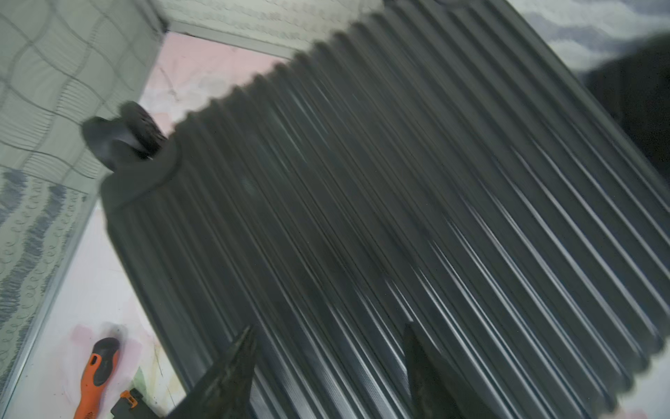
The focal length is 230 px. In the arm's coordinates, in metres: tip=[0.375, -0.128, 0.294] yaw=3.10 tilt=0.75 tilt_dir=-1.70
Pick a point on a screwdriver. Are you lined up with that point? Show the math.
Screwdriver: pixel (101, 365)
Where the gripper would land if it went straight down: (322, 313)
Gap right in the picture ~ -0.272 m
Gap up in the picture ~ -0.080 m
Picture right, in the arm's axes = (cos(yaw), sin(yaw)) = (cos(3.10), sin(3.10)) = (-0.999, 0.042)
Picture up, in the arm's axes = (-sin(yaw), cos(yaw)) = (-0.042, -0.999)
Move = gap right * picture right + gap up * picture up = -0.272 * (-0.999, 0.042) + (-0.080) * (-0.042, -0.999) = (0.275, 0.068) m
New position = tip + move = (0.375, -0.128) + (0.275, 0.068) = (0.650, -0.060) m
Length of the move = sqrt(0.275**2 + 0.068**2) = 0.283 m
Lined up (within 0.02 m)? 0.283 >= 0.02, so no
